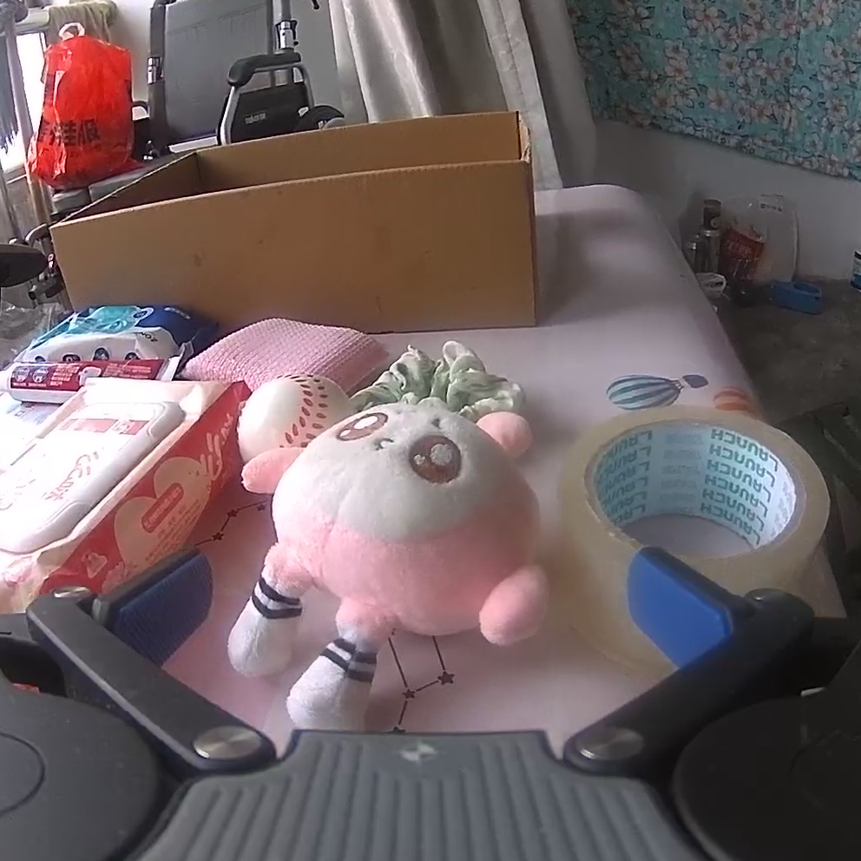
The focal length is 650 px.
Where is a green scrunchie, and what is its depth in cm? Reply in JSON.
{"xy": [454, 384], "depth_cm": 36.1}
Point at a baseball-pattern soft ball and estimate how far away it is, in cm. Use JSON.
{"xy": [293, 410], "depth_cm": 28.5}
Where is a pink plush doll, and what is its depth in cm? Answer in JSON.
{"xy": [410, 514], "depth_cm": 20.4}
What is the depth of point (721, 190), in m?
1.597
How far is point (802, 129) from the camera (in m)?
1.431
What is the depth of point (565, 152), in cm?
106.9
